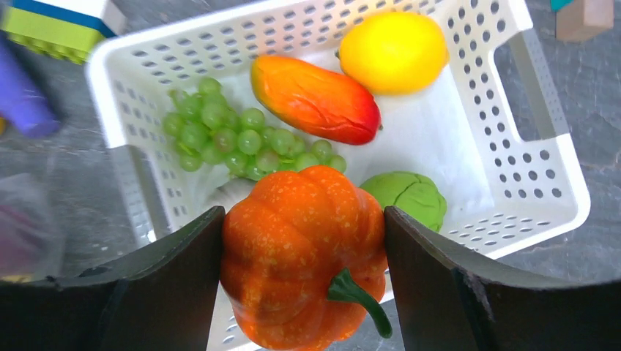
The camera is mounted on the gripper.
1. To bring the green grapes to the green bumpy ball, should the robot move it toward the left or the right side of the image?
right
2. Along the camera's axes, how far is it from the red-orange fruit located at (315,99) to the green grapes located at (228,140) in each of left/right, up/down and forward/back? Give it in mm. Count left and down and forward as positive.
(+64, +32, -6)
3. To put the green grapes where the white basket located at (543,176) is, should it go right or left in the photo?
right
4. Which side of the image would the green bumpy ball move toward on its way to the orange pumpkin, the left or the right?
left
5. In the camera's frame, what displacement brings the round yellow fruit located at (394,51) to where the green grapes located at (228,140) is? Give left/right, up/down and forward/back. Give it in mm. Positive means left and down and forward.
(+124, +68, -6)
